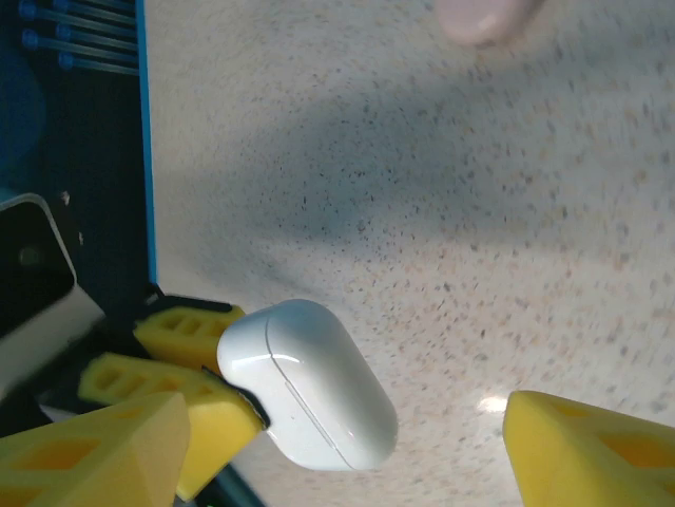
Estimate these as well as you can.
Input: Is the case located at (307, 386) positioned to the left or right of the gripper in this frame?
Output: Left, that's it.
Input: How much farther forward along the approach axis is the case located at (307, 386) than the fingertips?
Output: 0.017m ahead.
